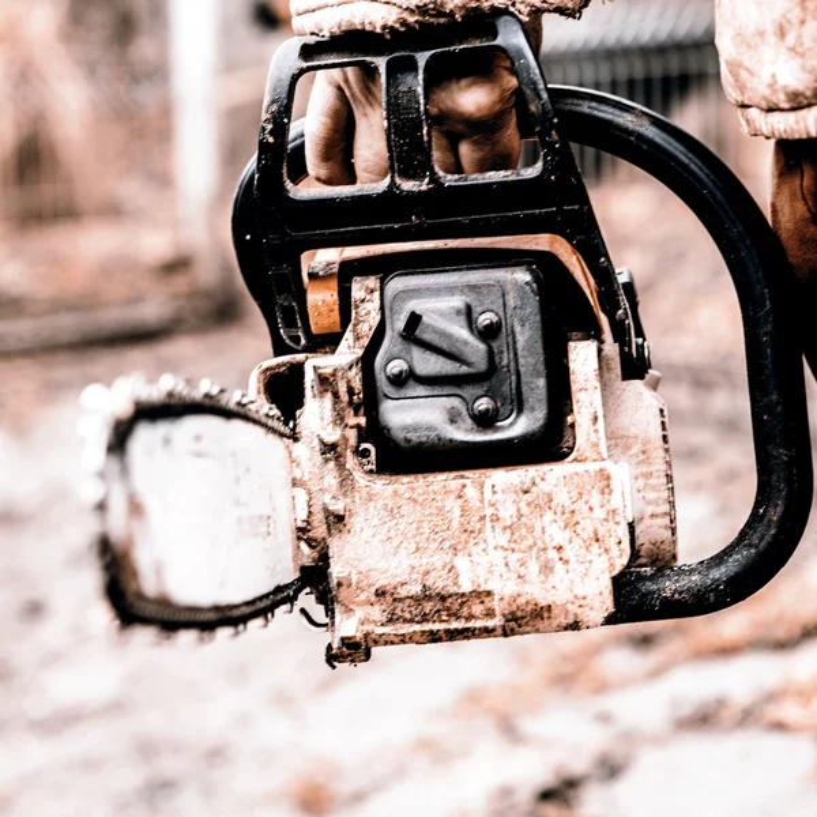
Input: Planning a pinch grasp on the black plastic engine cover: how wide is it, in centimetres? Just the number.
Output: 8.0
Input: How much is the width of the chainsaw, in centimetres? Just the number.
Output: 27.8
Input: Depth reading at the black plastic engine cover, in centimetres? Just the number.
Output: 82.8
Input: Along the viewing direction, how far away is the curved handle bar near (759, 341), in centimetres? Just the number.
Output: 83.7
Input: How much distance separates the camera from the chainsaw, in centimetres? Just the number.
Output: 83.2
